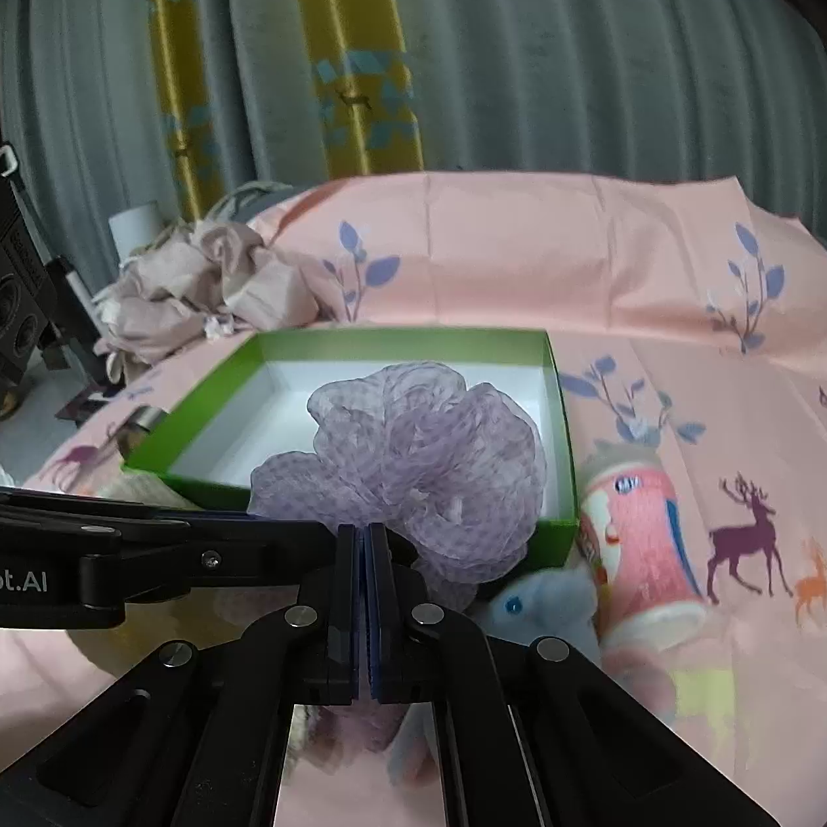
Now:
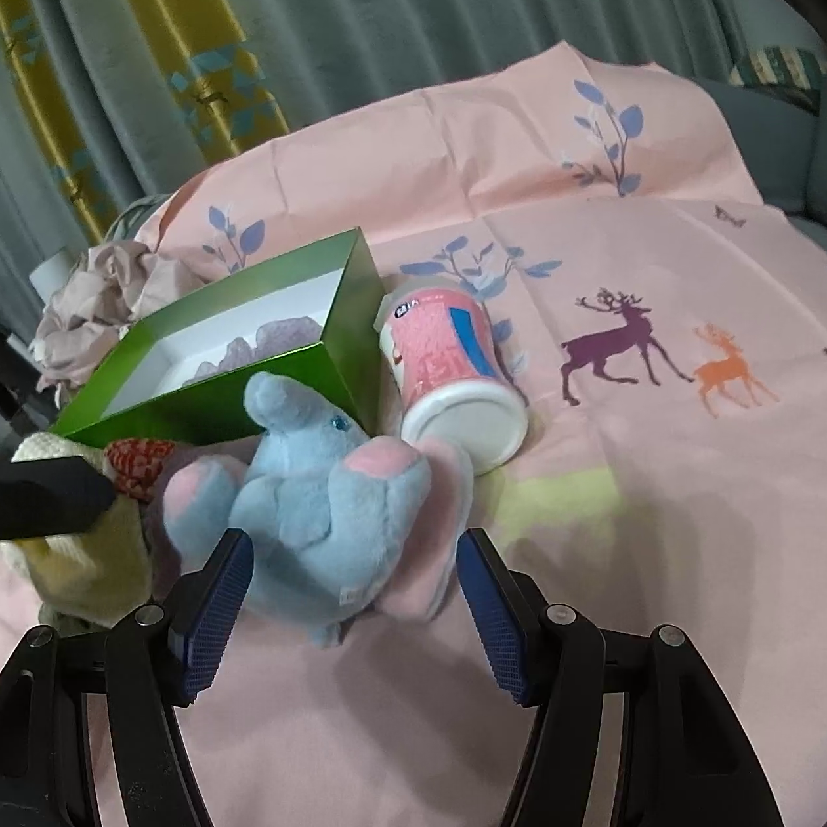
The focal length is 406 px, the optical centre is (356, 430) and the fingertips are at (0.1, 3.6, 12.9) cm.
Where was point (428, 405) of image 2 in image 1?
[657, 617]
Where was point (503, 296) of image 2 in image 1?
[660, 456]
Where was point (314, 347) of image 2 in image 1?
[568, 521]
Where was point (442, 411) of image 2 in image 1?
[661, 621]
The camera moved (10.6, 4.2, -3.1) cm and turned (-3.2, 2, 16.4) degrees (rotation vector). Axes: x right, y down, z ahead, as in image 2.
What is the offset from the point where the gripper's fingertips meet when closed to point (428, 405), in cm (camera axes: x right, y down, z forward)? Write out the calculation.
Same point in image 1: (657, 617)
Lens distortion: too large to triangulate
Depth ≈ 15.8 cm
Right of the camera = (x − centre x) × depth / focal length = (428 − 356) × 15.8 / 406 = 2.8 cm
Down from the camera = (y − centre y) × depth / focal length = (405 − 430) × 15.8 / 406 = -1.0 cm
From the fingertips = (right, down, depth) − fingertips = (2.8, -1.0, 15.8) − (0.1, 3.6, 12.9) = (2.7, -4.6, 2.9) cm
Is that point where the fingertips would close? no
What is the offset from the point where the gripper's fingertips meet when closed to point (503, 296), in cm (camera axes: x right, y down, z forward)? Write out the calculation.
Same point in image 1: (660, 456)
Lens distortion: too large to triangulate
Depth ≈ 28.3 cm
Right of the camera ≈ 11.3 cm
Down from the camera ≈ -10.2 cm
From the fingertips = (right, down, depth) − fingertips = (11.3, -10.2, 28.3) − (0.1, 3.6, 12.9) = (11.2, -13.8, 15.4) cm
Is that point where the fingertips would close? no
